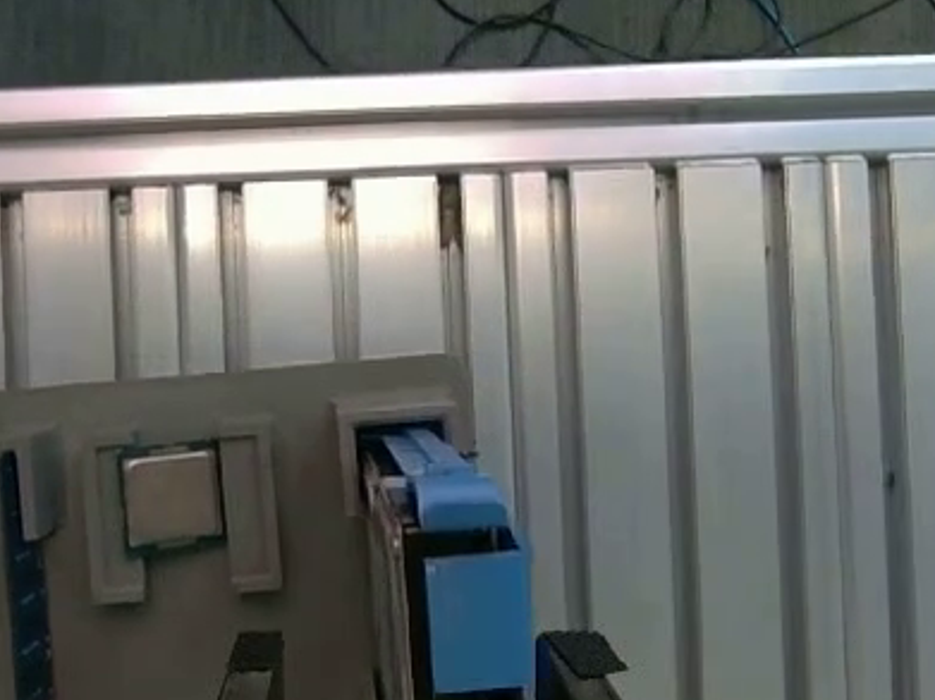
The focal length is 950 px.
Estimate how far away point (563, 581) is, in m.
0.345
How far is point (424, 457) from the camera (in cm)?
22.3
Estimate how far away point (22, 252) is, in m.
0.347
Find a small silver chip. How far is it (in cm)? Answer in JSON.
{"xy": [170, 486], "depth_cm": 32.4}
